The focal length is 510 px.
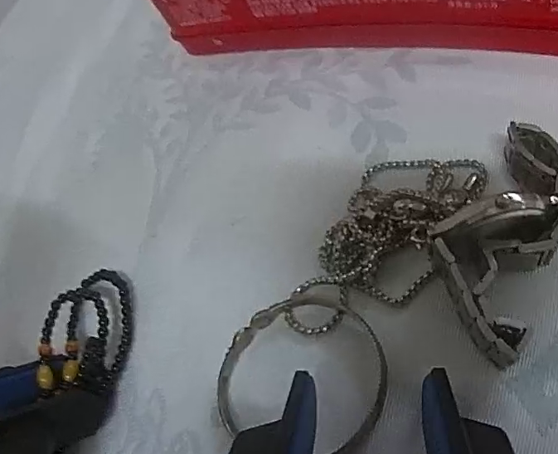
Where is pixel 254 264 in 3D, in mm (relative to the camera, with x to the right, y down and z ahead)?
(-8, 12, 165)

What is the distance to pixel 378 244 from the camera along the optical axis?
0.15 meters

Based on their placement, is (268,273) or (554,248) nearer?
(554,248)

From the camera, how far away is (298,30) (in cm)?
20.0

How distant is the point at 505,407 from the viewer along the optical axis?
110mm

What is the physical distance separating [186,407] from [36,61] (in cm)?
32.2

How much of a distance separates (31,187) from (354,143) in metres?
0.18

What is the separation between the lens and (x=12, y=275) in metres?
0.23

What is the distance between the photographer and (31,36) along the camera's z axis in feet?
1.31

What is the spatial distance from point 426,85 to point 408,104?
0.01 metres

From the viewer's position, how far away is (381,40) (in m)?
0.19

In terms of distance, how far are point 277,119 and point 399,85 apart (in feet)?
0.16

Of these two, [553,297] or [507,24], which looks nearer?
[553,297]

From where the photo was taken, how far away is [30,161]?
0.899ft

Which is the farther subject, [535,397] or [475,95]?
[475,95]

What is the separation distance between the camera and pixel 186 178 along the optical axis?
199 millimetres

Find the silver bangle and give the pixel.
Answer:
(382, 368)

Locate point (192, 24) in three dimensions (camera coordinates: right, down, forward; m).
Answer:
(-0.042, -0.093, 0.222)
